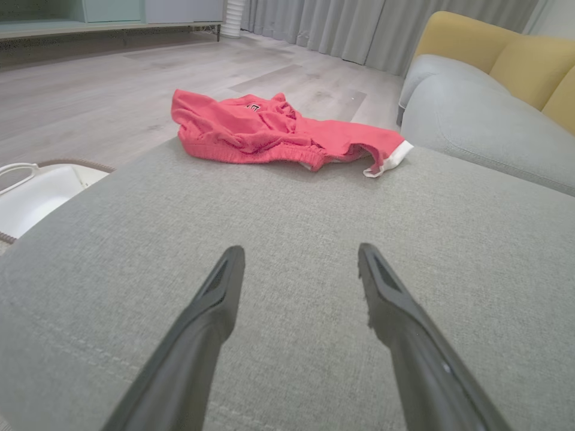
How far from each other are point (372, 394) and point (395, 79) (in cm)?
356.2

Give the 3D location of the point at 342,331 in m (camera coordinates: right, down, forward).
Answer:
(0.036, 0.076, 0.187)

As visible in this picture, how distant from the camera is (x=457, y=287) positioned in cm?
22.2

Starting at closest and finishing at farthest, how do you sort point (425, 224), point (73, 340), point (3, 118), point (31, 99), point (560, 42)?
1. point (73, 340)
2. point (425, 224)
3. point (3, 118)
4. point (31, 99)
5. point (560, 42)

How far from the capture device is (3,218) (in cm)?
55.1

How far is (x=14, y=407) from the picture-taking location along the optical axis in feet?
0.570

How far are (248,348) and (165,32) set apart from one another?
3317 mm

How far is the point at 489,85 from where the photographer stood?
57.27 inches

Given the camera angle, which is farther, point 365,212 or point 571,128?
point 571,128

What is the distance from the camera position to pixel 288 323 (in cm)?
18.7

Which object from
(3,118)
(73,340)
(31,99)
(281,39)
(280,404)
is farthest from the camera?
(281,39)

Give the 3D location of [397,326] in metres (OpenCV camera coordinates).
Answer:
(0.028, 0.029, 0.073)

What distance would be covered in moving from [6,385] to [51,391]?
0.128 feet

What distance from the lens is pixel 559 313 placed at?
0.214 m

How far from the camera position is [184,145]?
320 millimetres

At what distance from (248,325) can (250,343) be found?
0.011 metres

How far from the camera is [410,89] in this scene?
1.698m

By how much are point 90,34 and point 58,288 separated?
2.582 m

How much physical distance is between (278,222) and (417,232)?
0.424 feet

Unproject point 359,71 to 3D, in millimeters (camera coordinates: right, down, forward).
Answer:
(765, -1526, 3117)

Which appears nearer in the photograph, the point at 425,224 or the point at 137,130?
the point at 425,224

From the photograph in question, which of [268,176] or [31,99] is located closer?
[268,176]

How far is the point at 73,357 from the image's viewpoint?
0.565 feet
